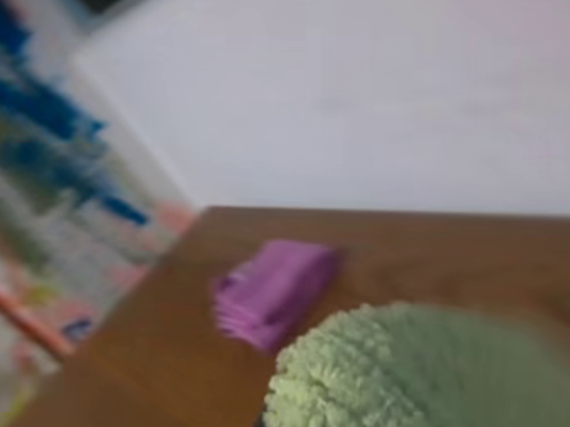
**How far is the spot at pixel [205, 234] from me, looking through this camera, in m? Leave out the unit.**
0.995

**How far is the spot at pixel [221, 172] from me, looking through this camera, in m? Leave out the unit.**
0.978

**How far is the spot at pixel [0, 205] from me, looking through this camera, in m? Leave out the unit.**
1.081

